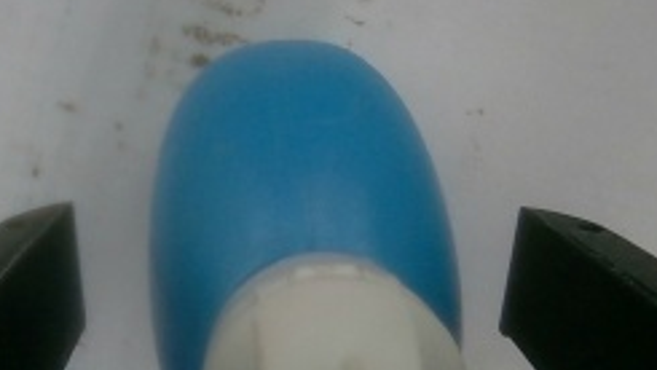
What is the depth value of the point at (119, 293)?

9.7 inches

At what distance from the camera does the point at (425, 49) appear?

10.1 inches

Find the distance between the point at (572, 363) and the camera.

3.7 inches

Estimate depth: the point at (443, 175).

10.4 inches

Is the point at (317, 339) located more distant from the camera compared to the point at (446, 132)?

No

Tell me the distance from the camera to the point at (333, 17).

9.9 inches

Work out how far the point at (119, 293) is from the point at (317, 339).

8.3 inches

